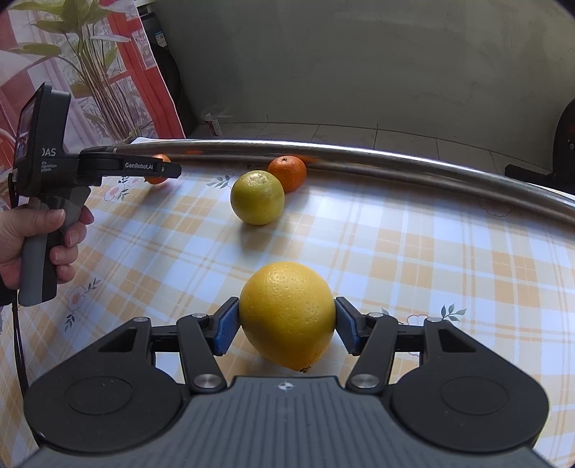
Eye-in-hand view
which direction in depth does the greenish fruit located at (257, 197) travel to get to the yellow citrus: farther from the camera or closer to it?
Closer
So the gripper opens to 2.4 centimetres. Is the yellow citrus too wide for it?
Yes
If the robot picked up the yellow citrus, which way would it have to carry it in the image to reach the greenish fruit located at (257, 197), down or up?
Up
